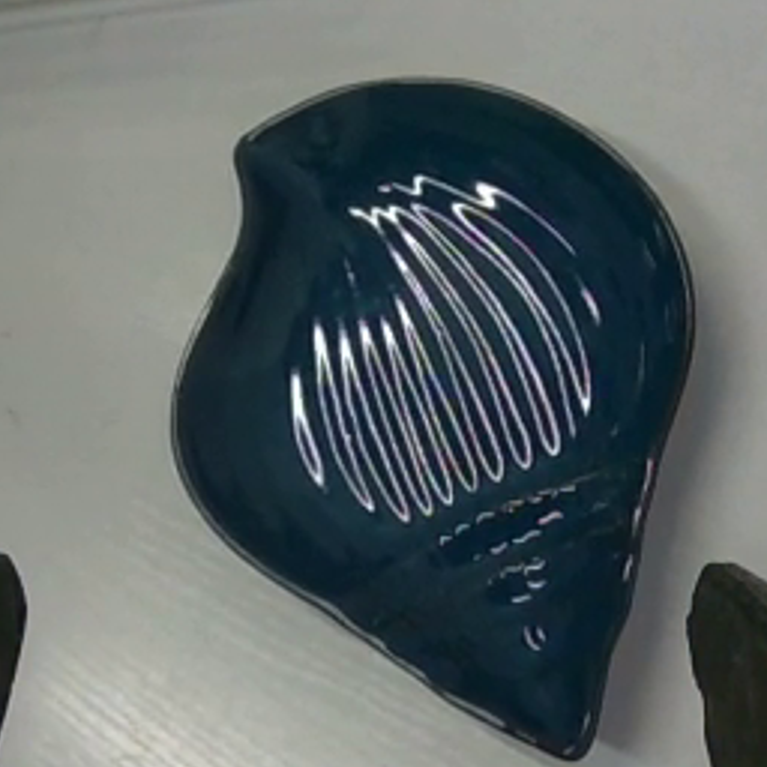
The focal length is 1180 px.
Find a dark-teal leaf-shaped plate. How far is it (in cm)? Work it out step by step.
Location: (444, 402)
Edge pixels: (365, 638), (507, 90)
Apparent size = sqrt((507 - 365)^2 + (638 - 90)^2) = 566 px
True size: about 16.9 cm
Depth = focal length * true size / apparent size = 1180 * 16.9 / 566 = 35.2 cm
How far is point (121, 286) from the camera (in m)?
0.416
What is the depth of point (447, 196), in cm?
35.4
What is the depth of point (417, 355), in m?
0.347
